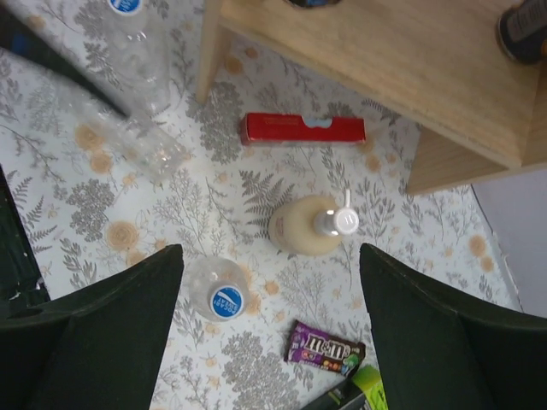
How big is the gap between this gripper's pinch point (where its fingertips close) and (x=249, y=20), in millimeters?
257

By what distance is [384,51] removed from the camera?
35.1cm

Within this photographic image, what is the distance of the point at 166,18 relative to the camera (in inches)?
20.13

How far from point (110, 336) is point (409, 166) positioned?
59.9 centimetres

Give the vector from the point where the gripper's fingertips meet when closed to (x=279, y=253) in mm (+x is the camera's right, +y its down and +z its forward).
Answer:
(9, 50, 371)

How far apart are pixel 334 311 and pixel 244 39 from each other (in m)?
0.461

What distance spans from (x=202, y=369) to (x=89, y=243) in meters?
0.235

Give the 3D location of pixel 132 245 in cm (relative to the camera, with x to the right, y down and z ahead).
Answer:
(-19.7, 5.1, 46.6)

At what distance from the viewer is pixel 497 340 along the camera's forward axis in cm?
5.6

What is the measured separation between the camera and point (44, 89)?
457 millimetres

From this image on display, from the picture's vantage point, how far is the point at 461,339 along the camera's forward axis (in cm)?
6.7

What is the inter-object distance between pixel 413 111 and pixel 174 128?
32.9cm

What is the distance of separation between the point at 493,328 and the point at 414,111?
341 millimetres

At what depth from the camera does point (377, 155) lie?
1.916ft

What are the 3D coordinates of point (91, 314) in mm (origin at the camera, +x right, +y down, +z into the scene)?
(-41, 24, 75)

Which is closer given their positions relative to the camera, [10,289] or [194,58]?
[10,289]

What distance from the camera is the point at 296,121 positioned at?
1.630 feet

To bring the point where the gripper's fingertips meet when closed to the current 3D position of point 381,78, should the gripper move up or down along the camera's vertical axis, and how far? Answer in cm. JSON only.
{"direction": "up", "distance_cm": 15.5}

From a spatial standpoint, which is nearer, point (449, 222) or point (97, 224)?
point (97, 224)

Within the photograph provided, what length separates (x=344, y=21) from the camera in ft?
1.118

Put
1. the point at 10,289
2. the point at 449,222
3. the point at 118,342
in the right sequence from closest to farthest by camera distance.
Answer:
1. the point at 118,342
2. the point at 10,289
3. the point at 449,222

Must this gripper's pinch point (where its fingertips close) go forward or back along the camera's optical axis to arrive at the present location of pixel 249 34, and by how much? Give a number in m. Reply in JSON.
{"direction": "forward", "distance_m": 0.173}

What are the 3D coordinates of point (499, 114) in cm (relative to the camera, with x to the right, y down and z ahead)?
(26.3, -10.9, 38.6)

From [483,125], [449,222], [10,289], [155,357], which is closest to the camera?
[155,357]

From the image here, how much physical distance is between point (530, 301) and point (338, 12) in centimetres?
63.7

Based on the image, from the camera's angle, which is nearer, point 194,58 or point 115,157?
point 115,157

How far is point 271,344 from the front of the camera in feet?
1.649
